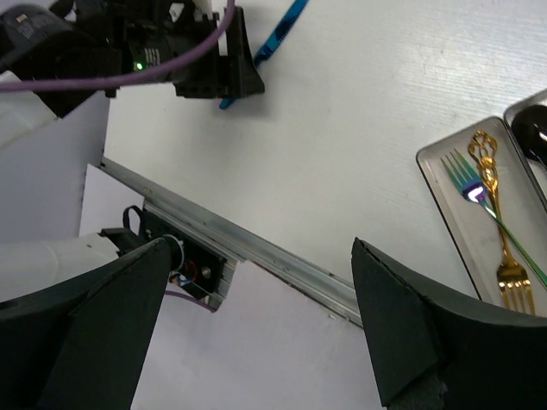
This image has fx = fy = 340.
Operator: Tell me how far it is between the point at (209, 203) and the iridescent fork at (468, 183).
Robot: roughly 37.4 centimetres
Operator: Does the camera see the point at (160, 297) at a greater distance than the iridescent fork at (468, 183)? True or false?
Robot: false
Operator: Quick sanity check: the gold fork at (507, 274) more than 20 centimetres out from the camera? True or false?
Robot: true
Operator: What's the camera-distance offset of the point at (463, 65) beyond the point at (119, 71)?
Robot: roughly 5.8 centimetres
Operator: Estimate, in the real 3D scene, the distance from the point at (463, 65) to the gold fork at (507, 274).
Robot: roughly 22.4 centimetres
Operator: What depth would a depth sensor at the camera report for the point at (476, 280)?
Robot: roughly 36.7 centimetres
